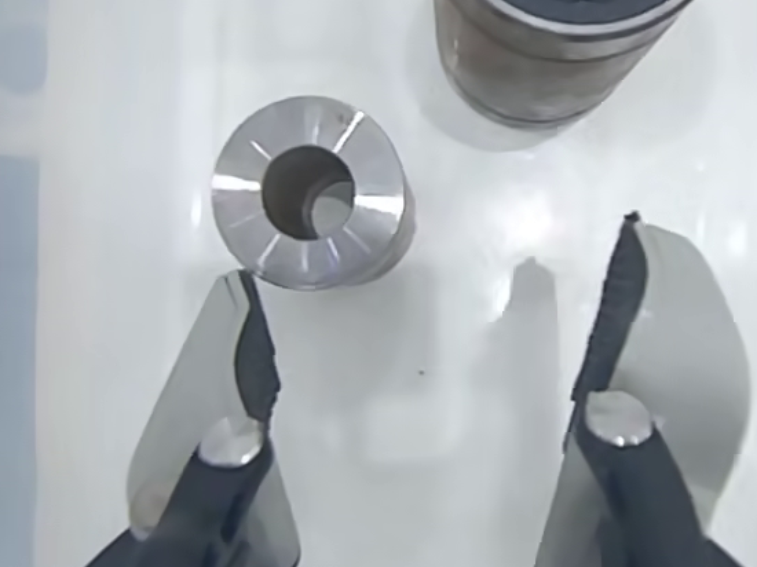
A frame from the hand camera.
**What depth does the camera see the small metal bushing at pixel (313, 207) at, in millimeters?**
Approximately 141 millimeters.

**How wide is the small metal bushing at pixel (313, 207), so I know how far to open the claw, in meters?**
Approximately 0.037 meters.

